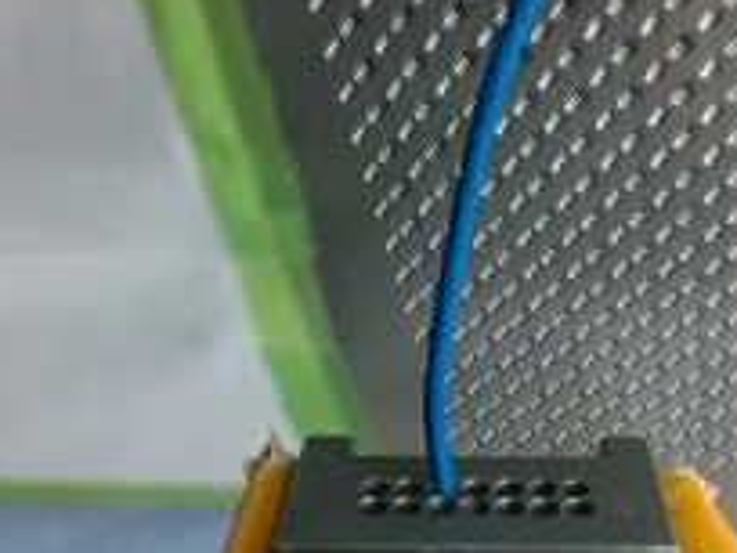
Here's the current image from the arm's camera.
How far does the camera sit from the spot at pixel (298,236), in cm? about 50.1 cm
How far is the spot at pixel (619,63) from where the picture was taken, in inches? about 15.8 in
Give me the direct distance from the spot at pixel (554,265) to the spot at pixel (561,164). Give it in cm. about 5.4 cm
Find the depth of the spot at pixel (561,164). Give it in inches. about 17.4 in
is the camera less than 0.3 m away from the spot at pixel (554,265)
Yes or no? no
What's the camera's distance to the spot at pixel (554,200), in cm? about 45.2 cm
